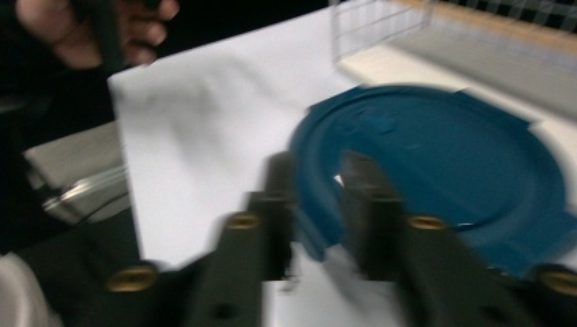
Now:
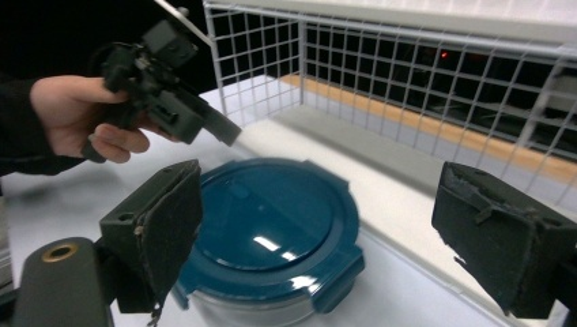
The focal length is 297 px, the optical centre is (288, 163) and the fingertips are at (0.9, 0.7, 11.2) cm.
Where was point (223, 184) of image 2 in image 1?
[355, 113]
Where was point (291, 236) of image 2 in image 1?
[464, 187]
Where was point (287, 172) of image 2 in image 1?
[439, 104]
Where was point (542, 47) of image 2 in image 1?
out of view
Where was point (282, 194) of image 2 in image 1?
[438, 131]
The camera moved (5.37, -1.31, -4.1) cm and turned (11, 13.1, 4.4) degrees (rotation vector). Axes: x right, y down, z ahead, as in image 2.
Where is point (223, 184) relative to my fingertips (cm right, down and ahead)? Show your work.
Same point in image 1: (355, 113)
Lens distortion: small
With the camera's turn undone = (355, 113) rotated by (-11, -13.1, -4.4) degrees = (284, 169)
Disparity in x = 284 − 223 = 61 px
Pixels from centre = 284 − 288 = -4 px
Depth = (focal length × move right − pixels from centre × move ahead) / disparity = (297 × 5.37 − (-4) × (-4.1)) / 61 = (1594.89 − 16.4) / 61 = 1578.49 / 61 = 25.9 cm
Right of the camera = (x − centre x) × depth / focal length = (223 − 288) × 25.9 / 297 = -5.7 cm
Down from the camera = (y − centre y) × depth / focal length = (184 − 163) × 25.9 / 297 = 1.8 cm
From the fingertips = (right, down, depth) − fingertips = (-5.7, 1.8, 25.9) − (0.9, 0.7, 11.2) = (-6.6, 1.1, 14.7) cm
Is that point where the fingertips would close? no
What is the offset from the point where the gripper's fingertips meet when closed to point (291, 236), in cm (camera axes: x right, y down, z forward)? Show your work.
Same point in image 1: (464, 187)
Lens distortion: small
With the camera's turn undone = (464, 187) rotated by (-11, -13.1, -4.4) degrees = (389, 230)
Disparity in x = 389 − 291 = 98 px
Pixels from centre = 389 − 288 = 101 px
Depth = (focal length × move right − pixels from centre × move ahead) / disparity = (297 × 5.37 − 101 × (-4.1)) / 98 = (1594.89 − (-414.1)) / 98 = 2008.99 / 98 = 20.5 cm
Right of the camera = (x − centre x) × depth / focal length = (291 − 288) × 20.5 / 297 = 0.2 cm
Down from the camera = (y − centre y) × depth / focal length = (236 − 163) × 20.5 / 297 = 5.0 cm
From the fingertips = (right, down, depth) − fingertips = (0.2, 5.0, 20.5) − (0.9, 0.7, 11.2) = (-0.7, 4.3, 9.3) cm
Is that point where the fingertips would close? no
